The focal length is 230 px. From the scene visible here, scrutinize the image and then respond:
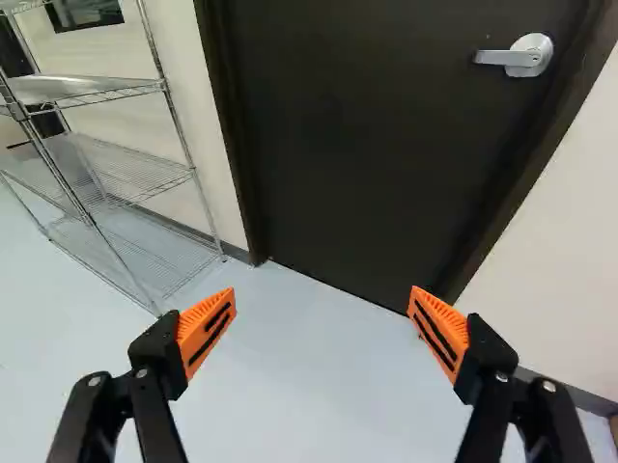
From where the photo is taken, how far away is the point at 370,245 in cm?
95.3

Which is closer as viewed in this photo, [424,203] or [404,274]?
[424,203]

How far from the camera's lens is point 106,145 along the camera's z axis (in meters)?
1.336

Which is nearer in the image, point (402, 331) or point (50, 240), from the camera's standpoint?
point (402, 331)

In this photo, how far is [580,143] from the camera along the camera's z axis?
45.5 cm

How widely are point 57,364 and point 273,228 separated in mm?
1067

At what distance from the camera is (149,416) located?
0.088m

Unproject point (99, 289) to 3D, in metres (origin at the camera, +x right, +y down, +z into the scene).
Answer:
(-1.147, 0.258, 1.206)

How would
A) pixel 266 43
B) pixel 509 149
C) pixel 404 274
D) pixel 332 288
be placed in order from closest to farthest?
pixel 509 149, pixel 266 43, pixel 404 274, pixel 332 288

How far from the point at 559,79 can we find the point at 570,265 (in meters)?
0.458

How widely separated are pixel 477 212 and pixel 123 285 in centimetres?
162.4

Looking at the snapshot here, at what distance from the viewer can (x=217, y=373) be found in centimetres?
89.9

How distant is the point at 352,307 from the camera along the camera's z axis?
1123mm

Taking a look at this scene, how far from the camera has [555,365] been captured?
2.548 ft

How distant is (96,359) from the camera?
36.88 inches

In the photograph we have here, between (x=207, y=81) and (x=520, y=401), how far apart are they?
1038 millimetres

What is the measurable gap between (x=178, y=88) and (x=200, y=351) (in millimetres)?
1071

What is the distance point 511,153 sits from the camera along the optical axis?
22.19 inches

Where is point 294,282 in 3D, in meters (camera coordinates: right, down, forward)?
(-0.119, 0.222, 1.246)

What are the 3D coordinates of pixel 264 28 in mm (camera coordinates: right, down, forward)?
(-158, -635, 680)

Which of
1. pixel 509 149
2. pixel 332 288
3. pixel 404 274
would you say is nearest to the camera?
pixel 509 149

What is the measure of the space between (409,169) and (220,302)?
0.700 m

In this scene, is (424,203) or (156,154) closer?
(424,203)
